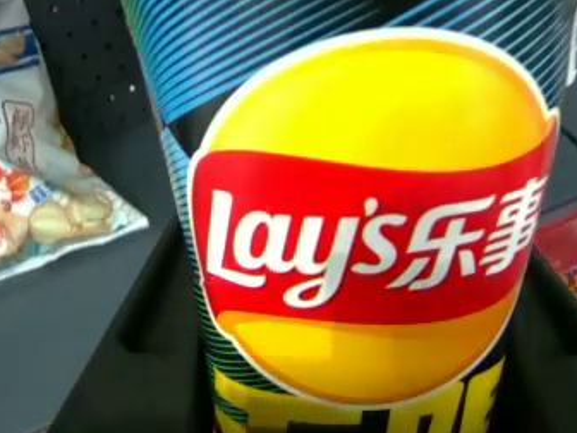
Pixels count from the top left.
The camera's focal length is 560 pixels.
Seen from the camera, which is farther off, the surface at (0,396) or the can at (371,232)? surface at (0,396)
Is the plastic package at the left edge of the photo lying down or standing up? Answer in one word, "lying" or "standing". Lying
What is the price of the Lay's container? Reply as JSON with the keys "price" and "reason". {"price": null, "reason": "The photo doesn't show a price for it, so I can't tell."}
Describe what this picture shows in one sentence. A Lay's snack container with a red and yellow logo and blue-striped packaging is seen close up, with a plastic snack package lying on a grey surface to its left.
